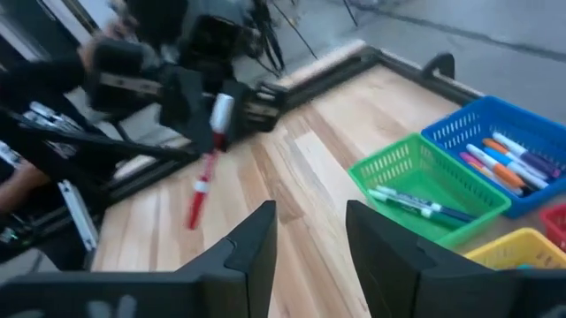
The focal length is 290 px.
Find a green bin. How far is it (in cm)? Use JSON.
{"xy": [409, 167], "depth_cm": 40.9}
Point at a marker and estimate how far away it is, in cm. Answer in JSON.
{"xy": [539, 162], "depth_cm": 33.6}
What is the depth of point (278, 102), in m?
0.313
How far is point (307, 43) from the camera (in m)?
3.061
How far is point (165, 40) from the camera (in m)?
0.299
